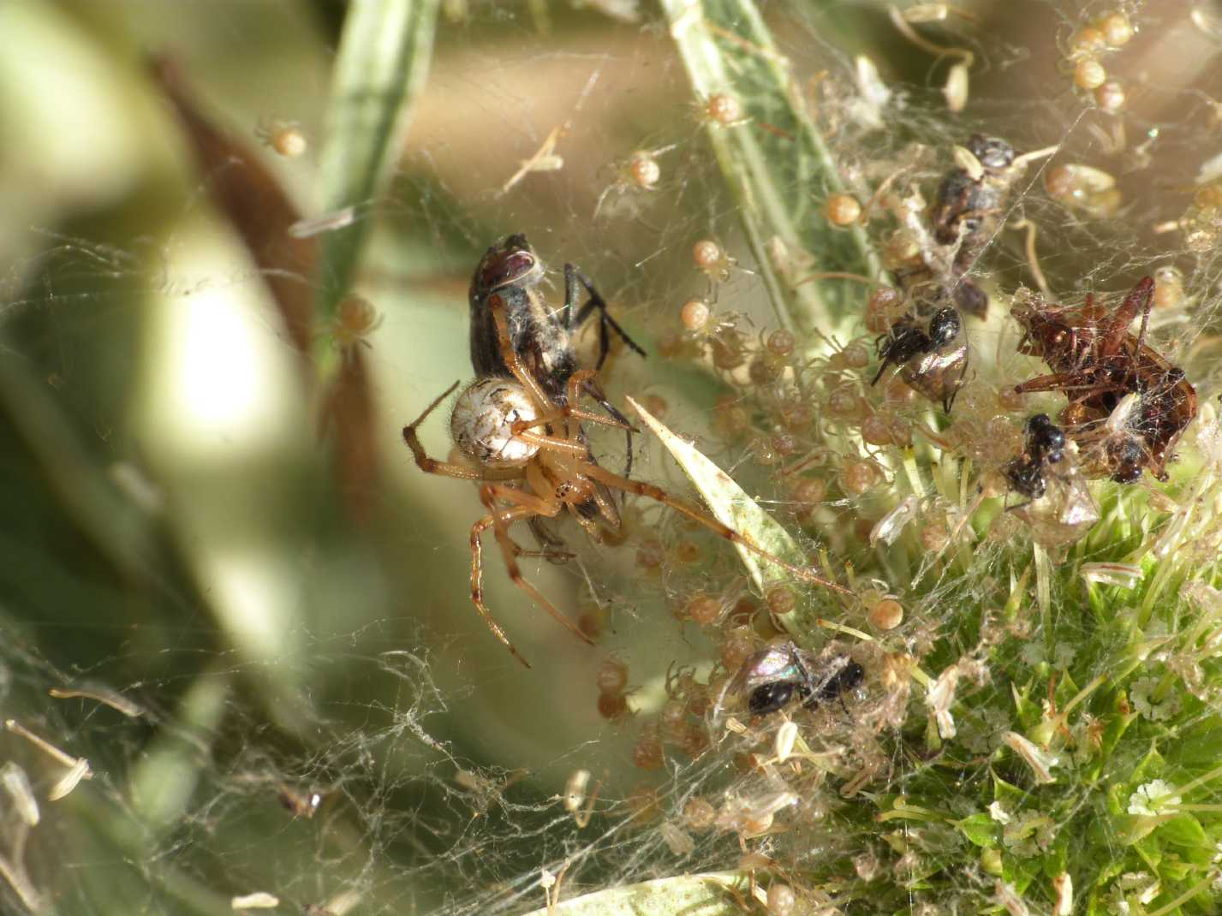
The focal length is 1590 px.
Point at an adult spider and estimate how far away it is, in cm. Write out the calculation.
Pixel: (539, 468)
Edge pixels: (437, 398), (843, 589)
Span in the image = sqrt((843 - 437)^2 + (589 - 398)^2) = 449 px
Physical span: about 1.2 cm
Depth = focal length * physical span / span in the image = 1590 * 1.2 / 449 = 4.2 cm
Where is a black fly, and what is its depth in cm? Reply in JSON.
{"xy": [541, 343], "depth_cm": 4.4}
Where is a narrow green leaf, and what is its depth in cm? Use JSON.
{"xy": [741, 521], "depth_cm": 3.9}
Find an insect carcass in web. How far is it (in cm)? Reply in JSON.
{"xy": [1109, 383], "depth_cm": 3.9}
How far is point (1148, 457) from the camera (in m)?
0.039
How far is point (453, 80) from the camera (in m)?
0.052
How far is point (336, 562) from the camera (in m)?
0.052
